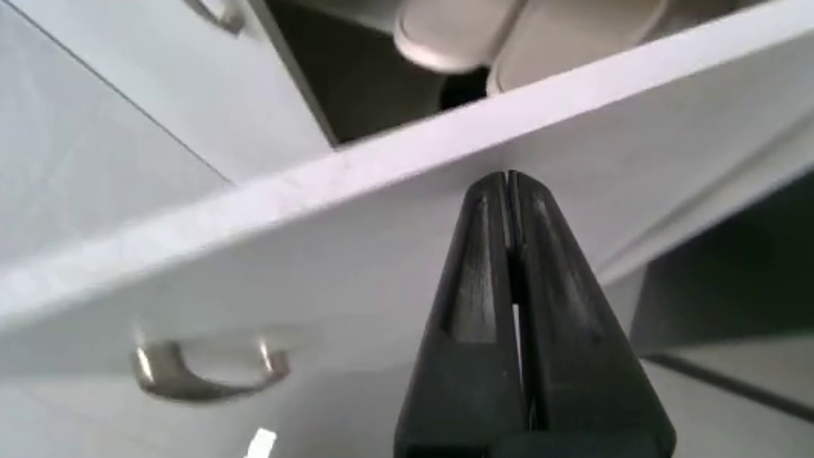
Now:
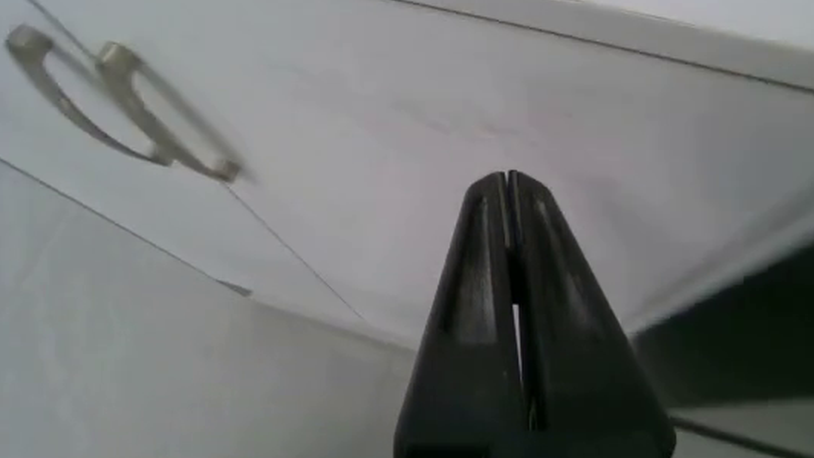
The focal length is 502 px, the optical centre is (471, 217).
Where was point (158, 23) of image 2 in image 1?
out of view
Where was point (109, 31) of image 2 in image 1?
out of view
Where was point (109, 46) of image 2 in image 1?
out of view
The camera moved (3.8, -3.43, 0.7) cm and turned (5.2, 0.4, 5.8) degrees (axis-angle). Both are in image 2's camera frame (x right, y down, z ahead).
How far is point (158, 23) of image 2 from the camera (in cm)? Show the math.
Same point in image 1: out of view, so can't triangulate
Depth ≈ 19.7 cm
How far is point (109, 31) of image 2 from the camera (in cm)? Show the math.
Same point in image 1: out of view, so can't triangulate
Depth ≈ 20.7 cm
